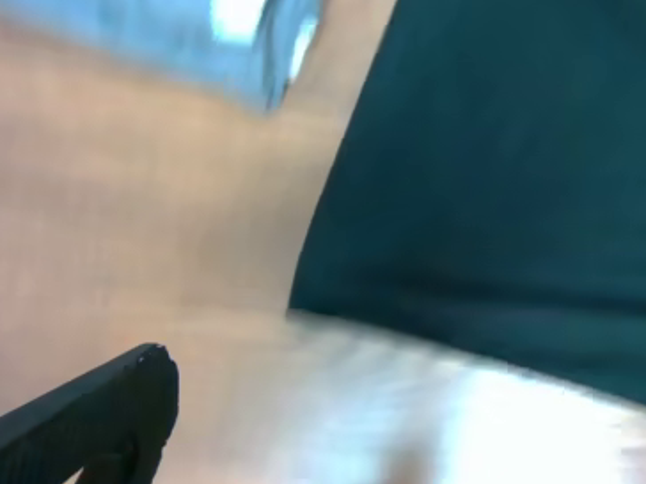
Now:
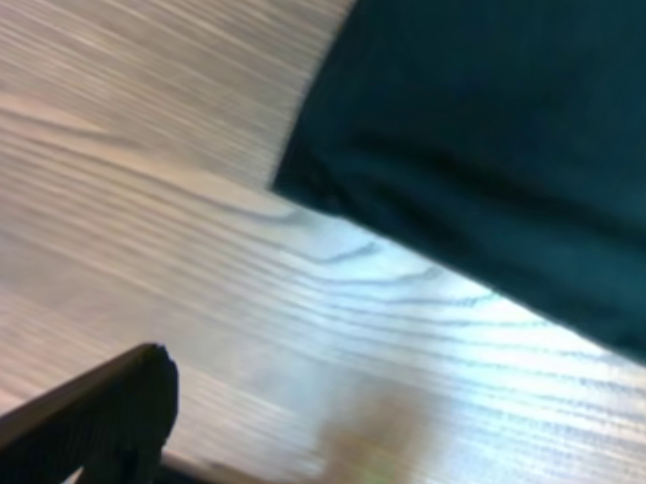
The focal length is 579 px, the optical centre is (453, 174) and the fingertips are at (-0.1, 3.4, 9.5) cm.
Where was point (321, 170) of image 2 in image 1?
[323, 296]
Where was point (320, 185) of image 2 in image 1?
[321, 306]
